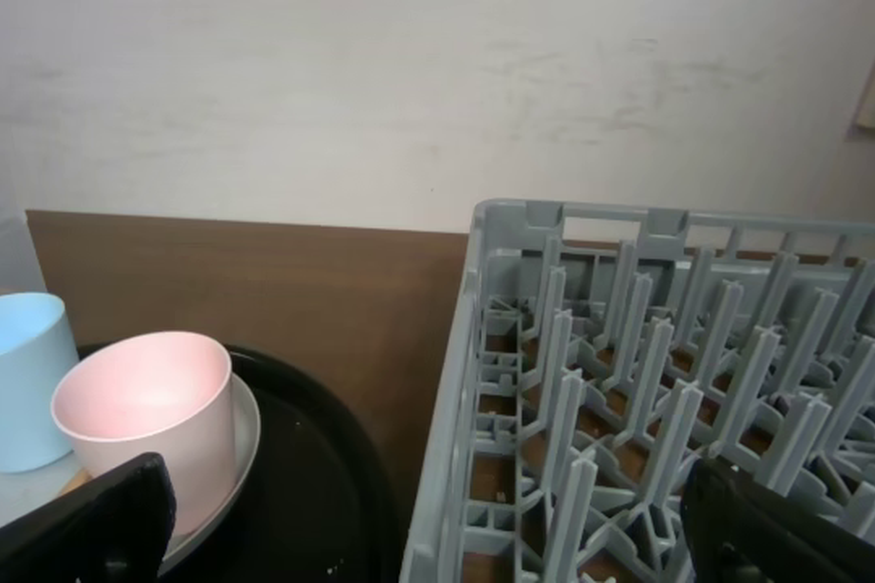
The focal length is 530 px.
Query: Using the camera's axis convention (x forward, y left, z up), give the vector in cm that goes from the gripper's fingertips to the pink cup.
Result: (18.1, 14.7, -2.1)
